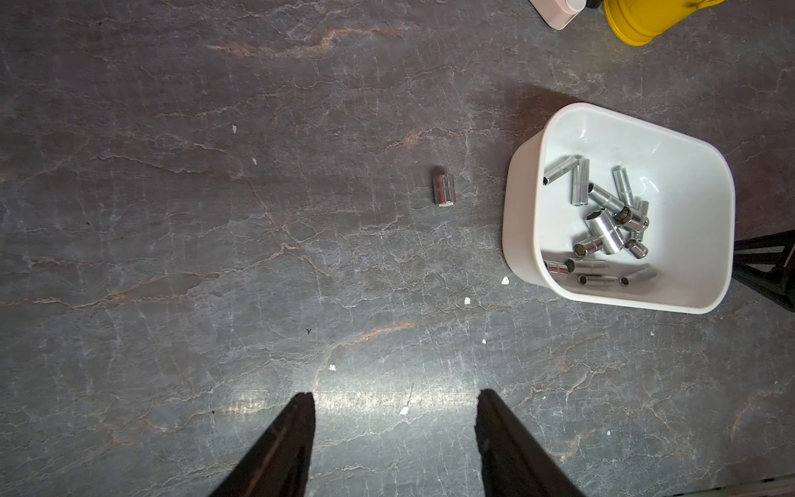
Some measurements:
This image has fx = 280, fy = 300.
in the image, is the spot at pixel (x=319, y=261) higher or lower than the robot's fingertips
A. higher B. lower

A

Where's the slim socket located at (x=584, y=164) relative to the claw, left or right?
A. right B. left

A

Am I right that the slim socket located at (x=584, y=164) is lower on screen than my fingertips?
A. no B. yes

A

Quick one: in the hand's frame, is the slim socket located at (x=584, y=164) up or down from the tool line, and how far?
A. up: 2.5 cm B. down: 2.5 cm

A

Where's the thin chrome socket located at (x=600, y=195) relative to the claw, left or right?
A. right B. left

A

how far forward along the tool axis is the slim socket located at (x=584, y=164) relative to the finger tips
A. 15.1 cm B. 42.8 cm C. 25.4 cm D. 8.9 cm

C

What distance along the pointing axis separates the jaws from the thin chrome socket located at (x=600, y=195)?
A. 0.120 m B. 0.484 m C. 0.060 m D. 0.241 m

D

